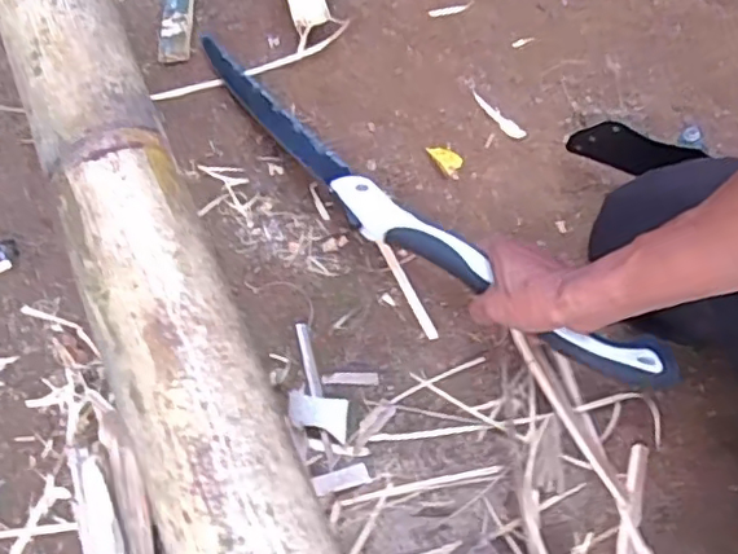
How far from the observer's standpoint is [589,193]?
73.5 cm

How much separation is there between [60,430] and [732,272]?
0.567m

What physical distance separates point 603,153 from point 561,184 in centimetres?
5.2

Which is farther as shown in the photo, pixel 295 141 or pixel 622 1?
pixel 622 1

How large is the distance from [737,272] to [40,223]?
0.644 meters

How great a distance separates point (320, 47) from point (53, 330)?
406mm

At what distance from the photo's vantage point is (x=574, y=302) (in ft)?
1.691

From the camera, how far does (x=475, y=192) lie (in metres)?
0.744

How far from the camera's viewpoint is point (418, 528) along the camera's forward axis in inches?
23.95

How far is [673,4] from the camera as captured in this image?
0.832 m

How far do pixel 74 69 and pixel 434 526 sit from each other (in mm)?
456

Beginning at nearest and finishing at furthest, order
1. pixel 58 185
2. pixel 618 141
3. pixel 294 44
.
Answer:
pixel 58 185 < pixel 618 141 < pixel 294 44

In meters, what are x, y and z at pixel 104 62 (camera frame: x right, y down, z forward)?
(-0.199, -0.161, 0.551)

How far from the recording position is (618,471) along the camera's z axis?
0.618m

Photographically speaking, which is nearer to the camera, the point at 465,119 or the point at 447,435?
the point at 447,435

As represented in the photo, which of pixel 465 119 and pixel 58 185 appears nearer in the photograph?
pixel 58 185

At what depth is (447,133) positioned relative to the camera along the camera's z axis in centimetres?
77.6

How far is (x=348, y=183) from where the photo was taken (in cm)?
68.0

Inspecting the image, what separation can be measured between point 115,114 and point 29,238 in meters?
0.288

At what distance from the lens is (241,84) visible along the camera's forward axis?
80.0cm

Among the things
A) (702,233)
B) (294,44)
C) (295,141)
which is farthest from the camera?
(294,44)

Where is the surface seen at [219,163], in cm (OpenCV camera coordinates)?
(-15.6, -11.9, 76.5)

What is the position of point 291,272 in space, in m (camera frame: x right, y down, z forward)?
(-0.075, -0.004, 0.716)
